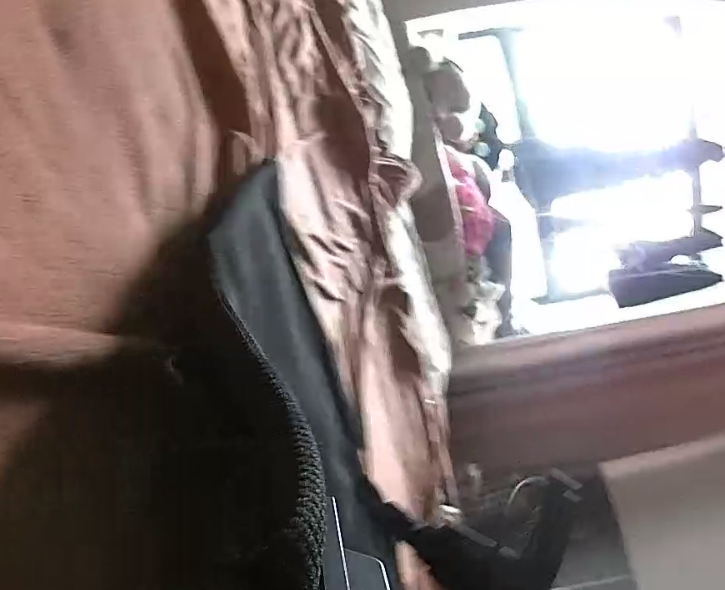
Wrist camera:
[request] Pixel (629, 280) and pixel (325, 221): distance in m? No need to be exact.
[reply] Roughly 2.0 metres.
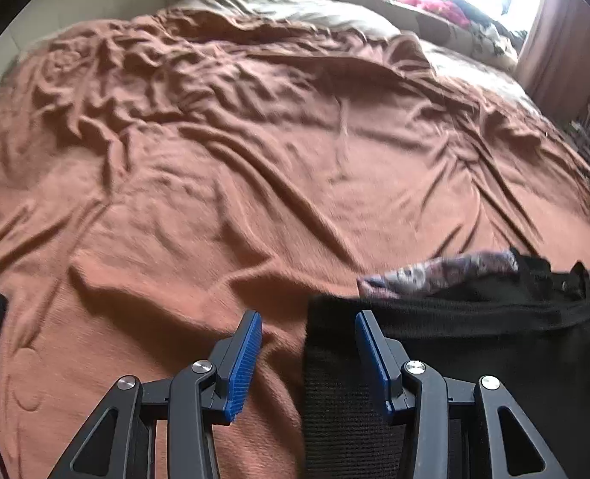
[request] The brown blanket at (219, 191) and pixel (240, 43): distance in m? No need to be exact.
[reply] Roughly 0.5 metres.
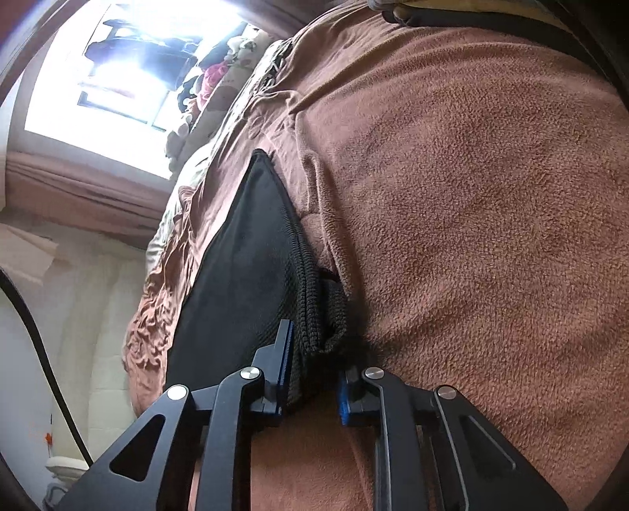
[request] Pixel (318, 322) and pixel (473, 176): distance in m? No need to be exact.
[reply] Roughly 0.1 metres.
